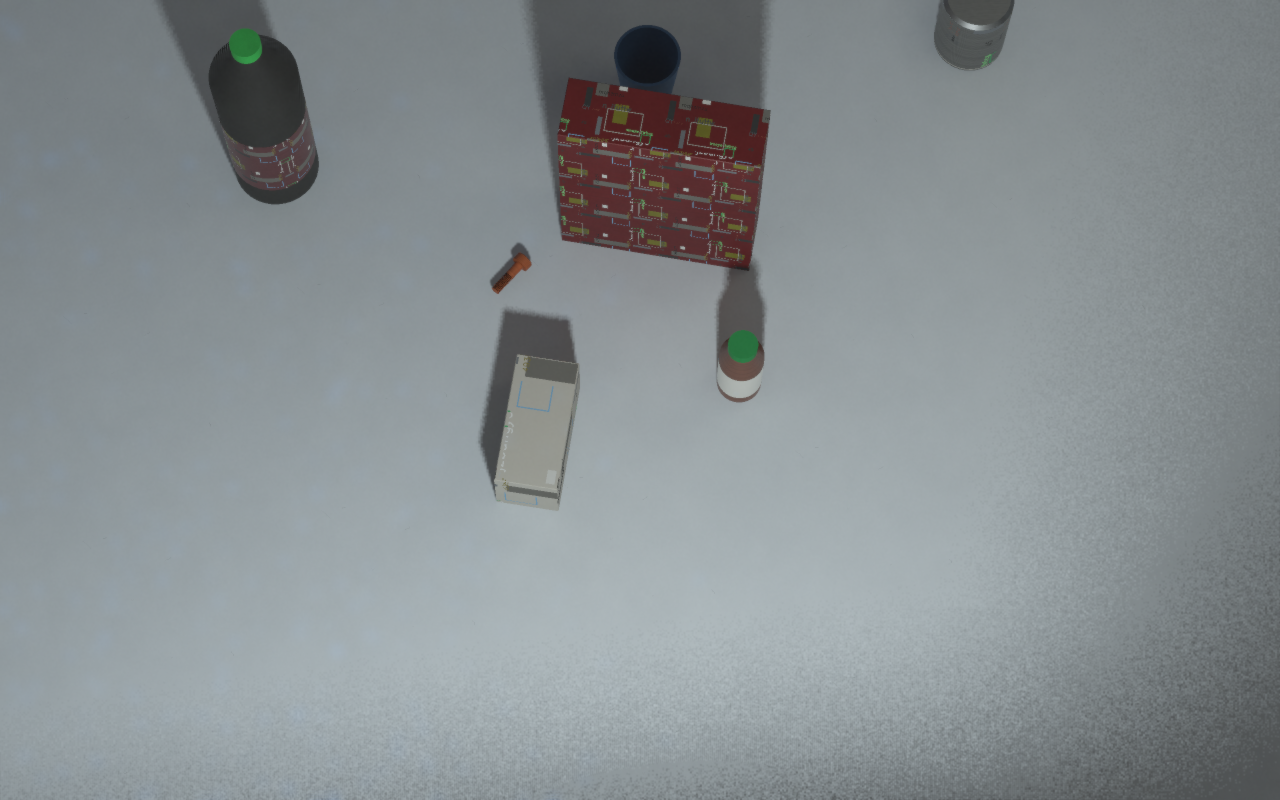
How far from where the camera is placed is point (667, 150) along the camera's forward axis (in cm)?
310.8

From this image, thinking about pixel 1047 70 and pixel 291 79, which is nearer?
pixel 291 79

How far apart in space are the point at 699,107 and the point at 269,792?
79.2 cm

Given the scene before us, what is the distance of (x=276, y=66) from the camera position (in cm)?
315.3

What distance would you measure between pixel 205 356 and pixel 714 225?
0.54 metres

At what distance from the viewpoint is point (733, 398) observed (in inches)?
130.72

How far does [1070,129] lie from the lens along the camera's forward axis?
3426 millimetres

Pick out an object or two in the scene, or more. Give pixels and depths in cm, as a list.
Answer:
- bottle (264, 117): 317.6 cm
- cup (647, 59): 339.7 cm

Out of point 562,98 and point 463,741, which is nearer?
point 463,741

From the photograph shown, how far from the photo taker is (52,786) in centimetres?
320.3

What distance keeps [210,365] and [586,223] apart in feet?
1.35

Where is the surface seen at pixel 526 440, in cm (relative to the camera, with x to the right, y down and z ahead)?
(-11.3, 4.0, 323.5)

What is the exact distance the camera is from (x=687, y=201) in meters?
3.22

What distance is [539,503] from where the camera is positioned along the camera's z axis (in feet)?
10.75

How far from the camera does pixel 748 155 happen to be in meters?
3.11

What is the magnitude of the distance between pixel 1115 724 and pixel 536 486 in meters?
0.62

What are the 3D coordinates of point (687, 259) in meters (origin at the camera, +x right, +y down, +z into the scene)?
(0.049, -0.145, 3.372)
